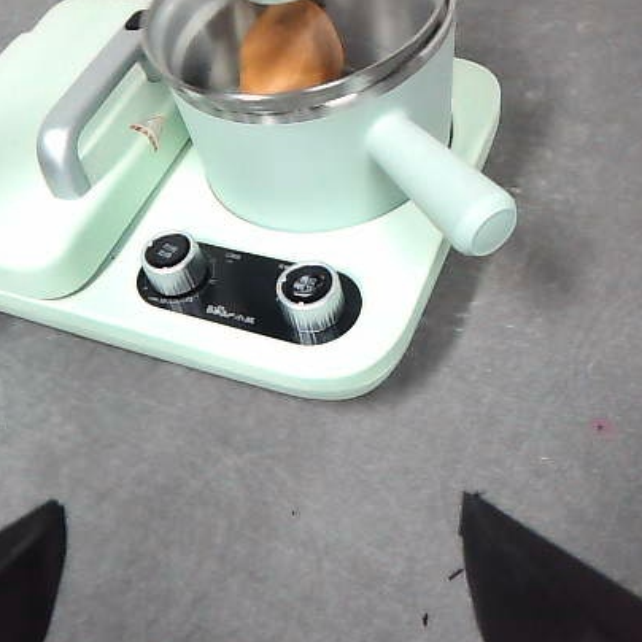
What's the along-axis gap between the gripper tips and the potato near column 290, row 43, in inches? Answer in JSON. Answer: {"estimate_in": 11.8}
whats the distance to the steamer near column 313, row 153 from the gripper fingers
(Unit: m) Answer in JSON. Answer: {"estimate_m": 0.269}
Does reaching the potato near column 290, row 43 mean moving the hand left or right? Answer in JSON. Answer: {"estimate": "right"}
